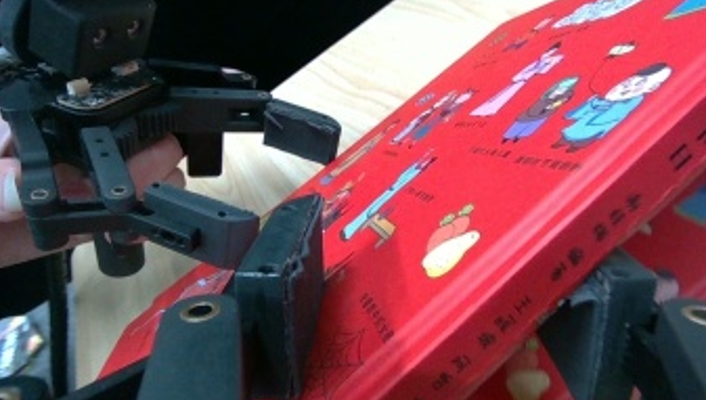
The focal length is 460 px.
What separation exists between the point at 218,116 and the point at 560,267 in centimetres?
19.9

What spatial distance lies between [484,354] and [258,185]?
10.23 inches

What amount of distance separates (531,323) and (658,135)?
1.40 inches

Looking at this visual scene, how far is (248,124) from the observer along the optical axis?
0.24 meters

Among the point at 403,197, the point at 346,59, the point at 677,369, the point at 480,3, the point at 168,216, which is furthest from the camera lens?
the point at 346,59

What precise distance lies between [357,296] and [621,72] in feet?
0.23

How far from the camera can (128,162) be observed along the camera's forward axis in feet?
0.69

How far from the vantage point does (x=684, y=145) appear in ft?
0.22

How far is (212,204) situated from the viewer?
15.5 centimetres

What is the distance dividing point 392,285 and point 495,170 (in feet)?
0.11

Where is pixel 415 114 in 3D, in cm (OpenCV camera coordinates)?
(3.0, -4.0, 21.4)

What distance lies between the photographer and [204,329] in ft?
0.21

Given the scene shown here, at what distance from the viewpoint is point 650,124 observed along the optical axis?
70 mm

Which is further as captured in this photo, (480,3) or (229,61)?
(229,61)

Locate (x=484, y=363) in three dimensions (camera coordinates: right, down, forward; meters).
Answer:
(0.020, 0.025, 0.067)

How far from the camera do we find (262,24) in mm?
1291

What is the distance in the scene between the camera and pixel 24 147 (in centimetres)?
16.8

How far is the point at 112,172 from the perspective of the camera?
165mm

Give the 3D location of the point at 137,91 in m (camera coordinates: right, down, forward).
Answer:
(-0.096, -0.049, 0.209)

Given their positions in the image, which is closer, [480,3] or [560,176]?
[560,176]

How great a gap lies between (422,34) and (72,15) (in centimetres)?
24.2

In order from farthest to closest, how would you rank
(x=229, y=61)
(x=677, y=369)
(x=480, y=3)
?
(x=229, y=61)
(x=480, y=3)
(x=677, y=369)

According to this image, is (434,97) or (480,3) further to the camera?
(480,3)
